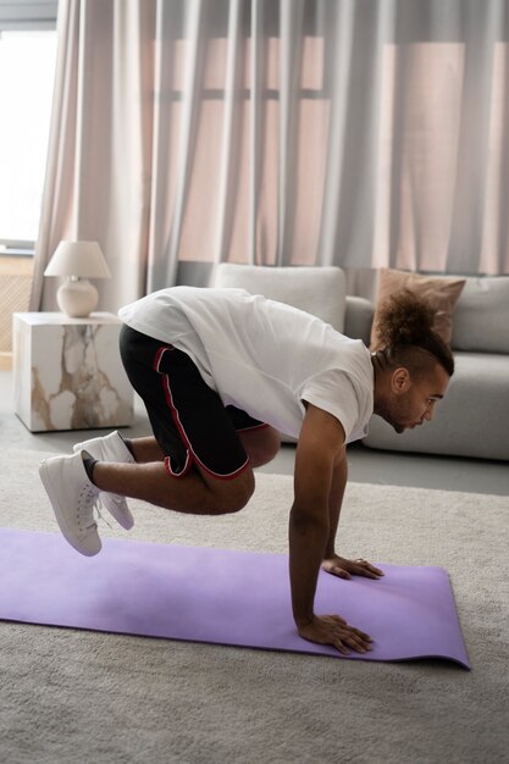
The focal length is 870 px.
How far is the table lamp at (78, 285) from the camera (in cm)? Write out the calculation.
Edges: (77, 240), (77, 318)
Actual span ≈ 33.5 cm
Apparent span = 318 − 240 = 78 px
Distance = focal length × actual span / apparent span = 870 × 33.5 / 78 = 373.7 cm
